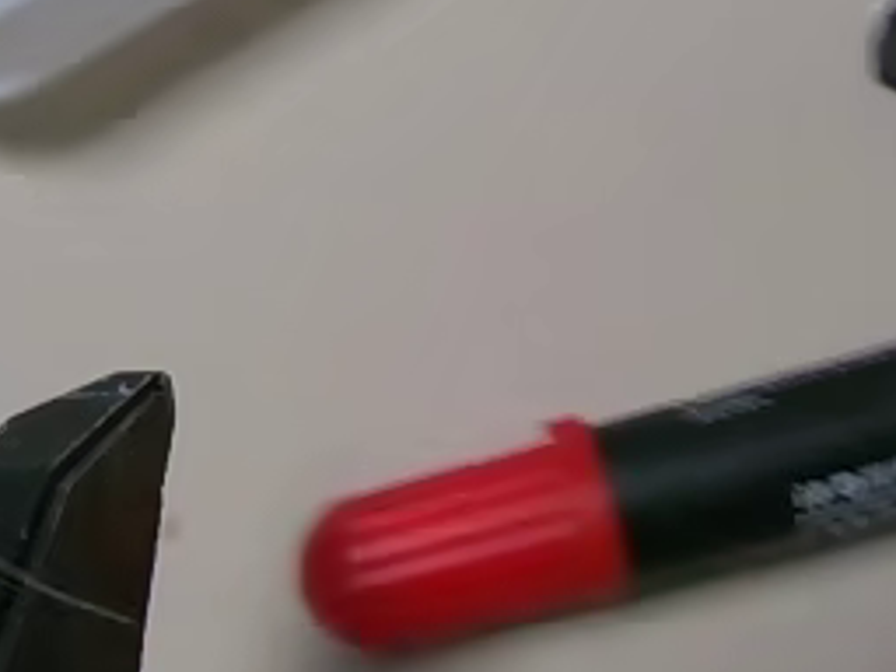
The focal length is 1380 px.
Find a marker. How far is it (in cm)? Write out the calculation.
Location: (803, 463)
Opposite edges: (853, 362), (894, 521)
Span in pixels = sqrt((894 - 853)^2 + (521 - 362)^2) = 164 px
Actual span: about 1.7 cm
Distance from the camera = focal length * actual span / span in pixels = 1380 * 1.7 / 164 = 14.3 cm
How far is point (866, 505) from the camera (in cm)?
14.2
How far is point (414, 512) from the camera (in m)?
0.144
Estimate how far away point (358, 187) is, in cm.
17.0
